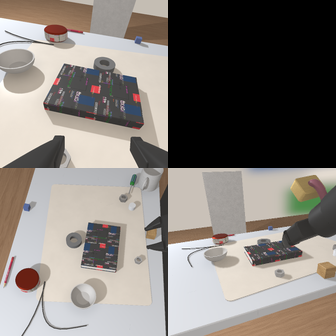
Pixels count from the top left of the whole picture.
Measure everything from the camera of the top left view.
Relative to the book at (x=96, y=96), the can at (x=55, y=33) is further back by 0.17m.
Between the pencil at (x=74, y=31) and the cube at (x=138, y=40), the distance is 0.27m.
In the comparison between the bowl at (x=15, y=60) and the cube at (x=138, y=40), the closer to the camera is the bowl.
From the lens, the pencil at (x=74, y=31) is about 0.54m away.
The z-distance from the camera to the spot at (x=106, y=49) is 0.46m.
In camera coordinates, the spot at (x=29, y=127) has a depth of 0.23m.
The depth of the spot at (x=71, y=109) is 0.24m.
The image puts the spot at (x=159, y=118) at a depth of 0.27m.
